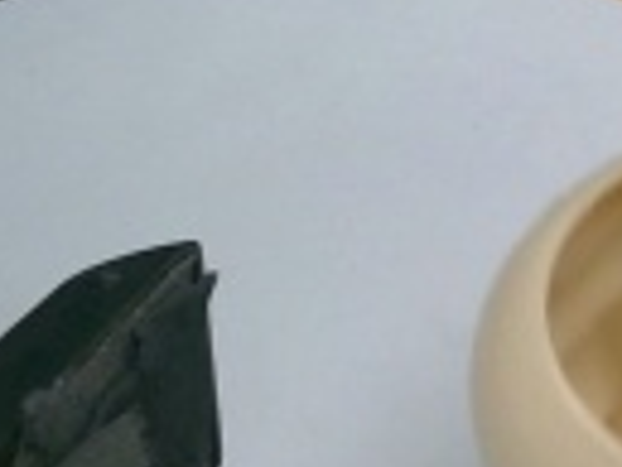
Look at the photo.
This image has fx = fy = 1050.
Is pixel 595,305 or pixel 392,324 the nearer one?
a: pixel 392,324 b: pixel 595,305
b
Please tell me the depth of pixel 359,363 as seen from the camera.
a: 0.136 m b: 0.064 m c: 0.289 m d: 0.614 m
c
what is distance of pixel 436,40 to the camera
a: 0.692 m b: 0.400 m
b
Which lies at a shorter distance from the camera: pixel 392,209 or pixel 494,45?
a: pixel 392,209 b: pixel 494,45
a
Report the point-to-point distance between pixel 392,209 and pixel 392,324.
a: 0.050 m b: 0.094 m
a
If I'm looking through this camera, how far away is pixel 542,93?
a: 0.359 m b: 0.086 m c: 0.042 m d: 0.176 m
a
